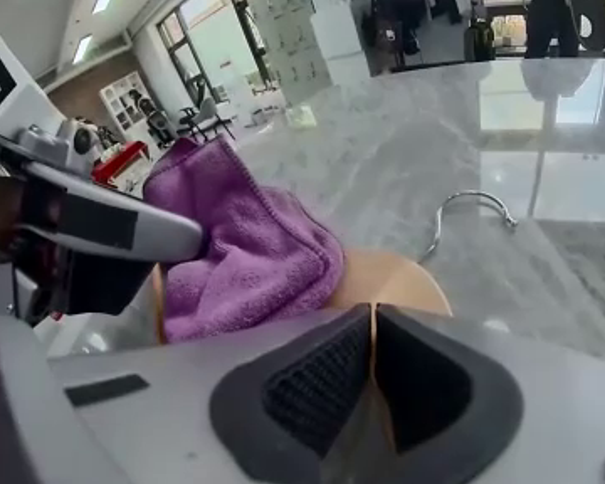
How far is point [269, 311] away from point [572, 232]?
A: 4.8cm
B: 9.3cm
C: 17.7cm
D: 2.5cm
C
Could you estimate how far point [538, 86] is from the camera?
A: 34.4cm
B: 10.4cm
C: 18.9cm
C
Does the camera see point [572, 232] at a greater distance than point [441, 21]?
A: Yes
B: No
B
